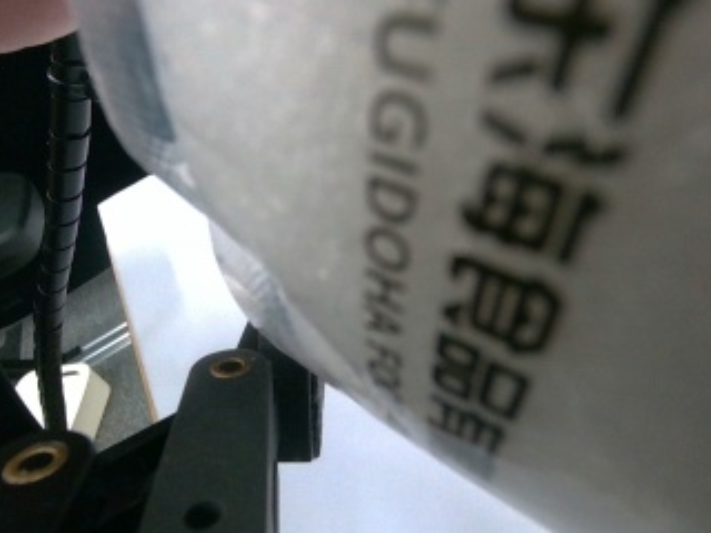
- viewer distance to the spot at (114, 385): 1.185 m
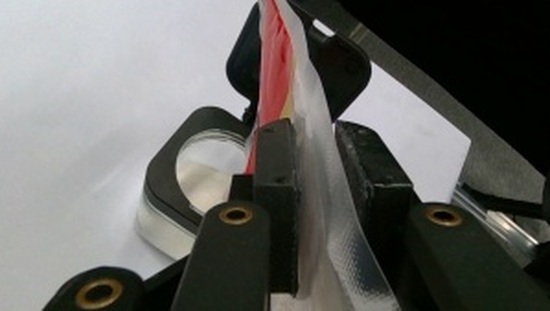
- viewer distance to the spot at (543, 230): 1.404 m
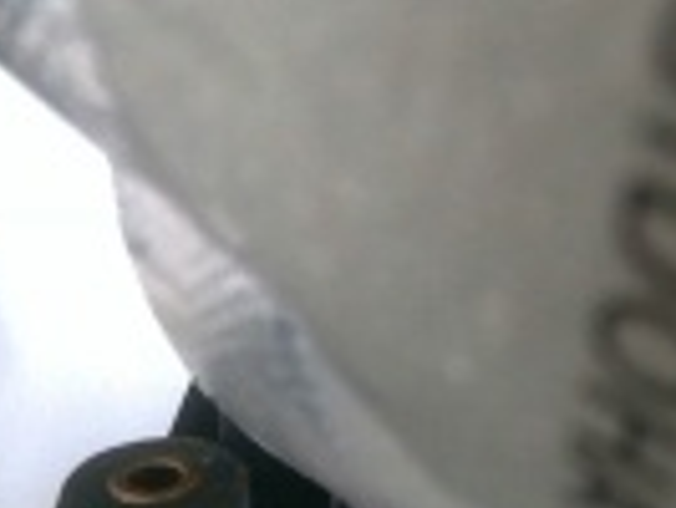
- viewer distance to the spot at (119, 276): 0.310 m
